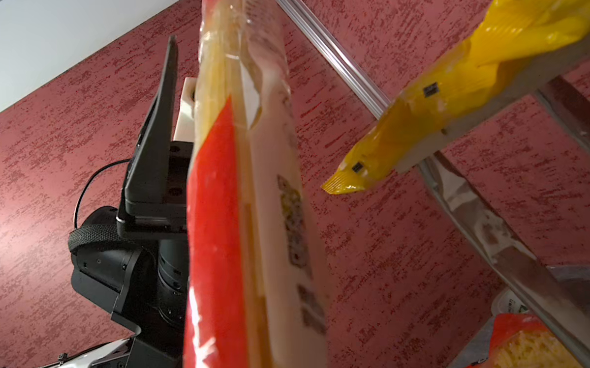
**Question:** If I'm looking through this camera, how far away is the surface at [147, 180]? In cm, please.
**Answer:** Approximately 17.6 cm.

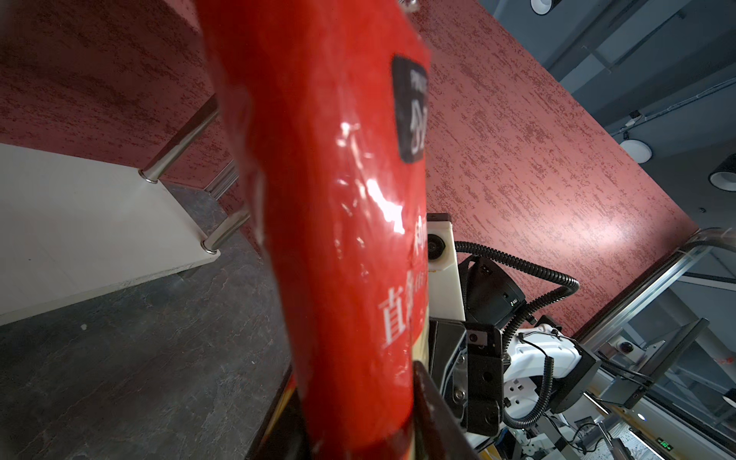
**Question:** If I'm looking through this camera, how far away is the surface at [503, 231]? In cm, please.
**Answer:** Approximately 73.9 cm.

